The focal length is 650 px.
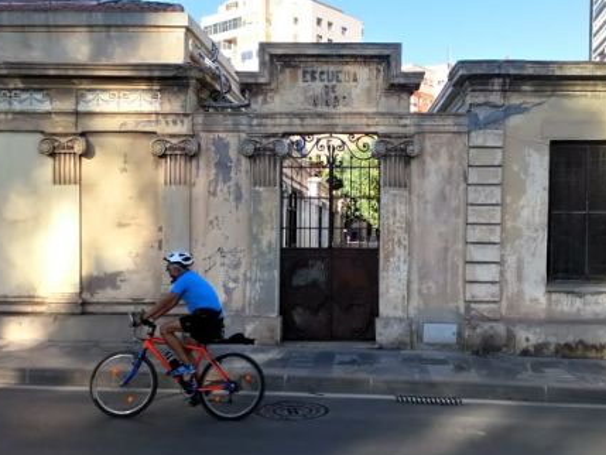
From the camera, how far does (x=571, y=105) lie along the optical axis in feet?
30.8

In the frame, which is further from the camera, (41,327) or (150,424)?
(41,327)

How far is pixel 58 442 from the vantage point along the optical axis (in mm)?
5873

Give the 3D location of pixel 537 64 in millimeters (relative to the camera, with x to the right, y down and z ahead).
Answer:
(3387, -2357, 9254)

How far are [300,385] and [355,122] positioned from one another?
4.01 m

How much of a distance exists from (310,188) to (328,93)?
63.7 inches

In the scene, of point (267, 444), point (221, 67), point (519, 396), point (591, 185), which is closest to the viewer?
point (267, 444)

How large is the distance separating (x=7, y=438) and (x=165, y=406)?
5.40ft

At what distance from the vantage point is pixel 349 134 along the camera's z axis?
32.5 feet

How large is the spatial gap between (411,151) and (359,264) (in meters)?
1.90

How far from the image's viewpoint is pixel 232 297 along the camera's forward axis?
32.9 feet

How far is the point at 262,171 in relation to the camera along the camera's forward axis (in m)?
9.93

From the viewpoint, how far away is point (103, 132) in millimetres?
10215

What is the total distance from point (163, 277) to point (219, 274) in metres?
0.86

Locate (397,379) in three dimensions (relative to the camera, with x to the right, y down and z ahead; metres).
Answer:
(1.17, 1.87, 7.97)

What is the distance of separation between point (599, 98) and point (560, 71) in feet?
2.47

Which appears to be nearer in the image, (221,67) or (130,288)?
(130,288)

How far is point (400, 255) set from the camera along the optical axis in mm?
9748

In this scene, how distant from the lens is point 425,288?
973cm

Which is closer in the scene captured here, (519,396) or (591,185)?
(519,396)

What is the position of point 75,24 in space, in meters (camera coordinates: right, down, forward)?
(-3.58, -3.20, 10.54)

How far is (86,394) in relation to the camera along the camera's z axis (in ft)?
25.3

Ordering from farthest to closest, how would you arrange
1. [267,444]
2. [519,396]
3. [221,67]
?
[221,67]
[519,396]
[267,444]
